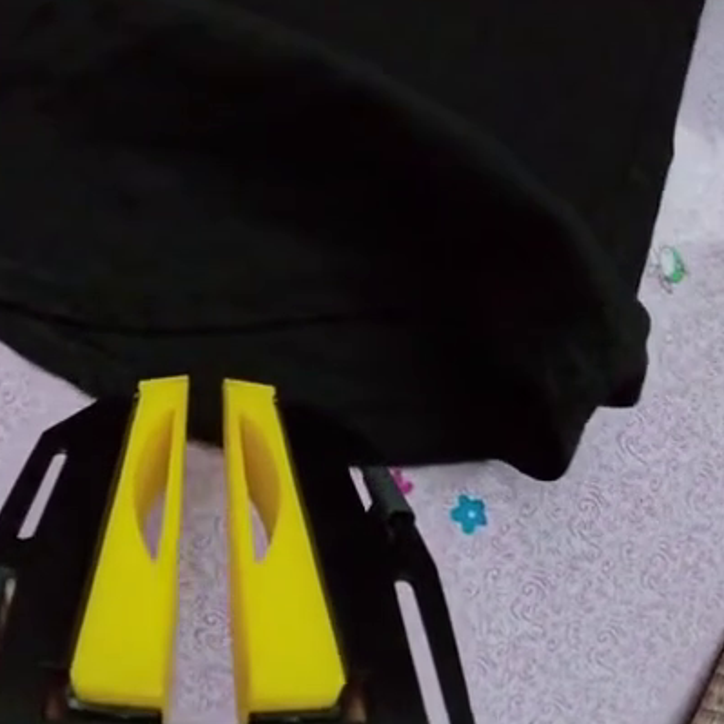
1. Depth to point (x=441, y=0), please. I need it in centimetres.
16.9
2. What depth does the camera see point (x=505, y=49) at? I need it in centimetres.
17.0
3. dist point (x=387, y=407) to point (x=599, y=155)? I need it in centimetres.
12.1
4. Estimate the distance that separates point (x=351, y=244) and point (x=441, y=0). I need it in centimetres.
10.6
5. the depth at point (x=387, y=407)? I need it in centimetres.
16.0
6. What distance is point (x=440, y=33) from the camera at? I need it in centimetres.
16.8
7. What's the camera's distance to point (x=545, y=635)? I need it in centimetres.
16.4
